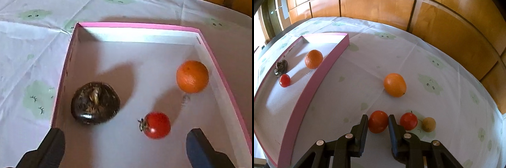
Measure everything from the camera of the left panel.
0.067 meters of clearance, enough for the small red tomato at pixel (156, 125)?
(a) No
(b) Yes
(b)

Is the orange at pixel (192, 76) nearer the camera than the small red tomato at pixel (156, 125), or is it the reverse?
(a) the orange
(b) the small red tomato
(b)

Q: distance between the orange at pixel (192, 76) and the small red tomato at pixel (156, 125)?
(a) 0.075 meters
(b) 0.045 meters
(a)

